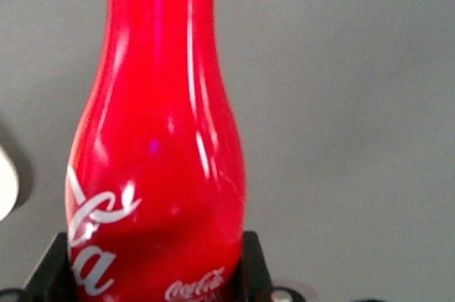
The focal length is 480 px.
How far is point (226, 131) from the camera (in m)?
0.121
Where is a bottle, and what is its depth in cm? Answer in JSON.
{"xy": [156, 183], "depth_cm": 11.2}
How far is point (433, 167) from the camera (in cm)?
36.9
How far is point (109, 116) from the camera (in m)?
0.115
